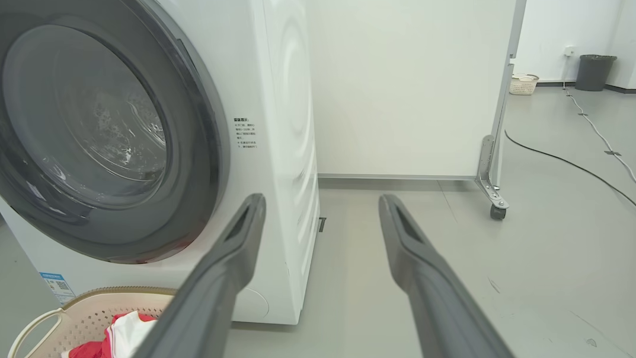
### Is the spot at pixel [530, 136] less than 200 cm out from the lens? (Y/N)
Y

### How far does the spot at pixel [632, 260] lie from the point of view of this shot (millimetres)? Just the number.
683

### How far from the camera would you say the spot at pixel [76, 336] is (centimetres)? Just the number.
50.2

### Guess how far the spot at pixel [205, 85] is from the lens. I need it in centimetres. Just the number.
36.9

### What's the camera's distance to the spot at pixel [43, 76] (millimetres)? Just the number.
398

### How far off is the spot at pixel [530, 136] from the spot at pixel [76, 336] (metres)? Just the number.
1.944

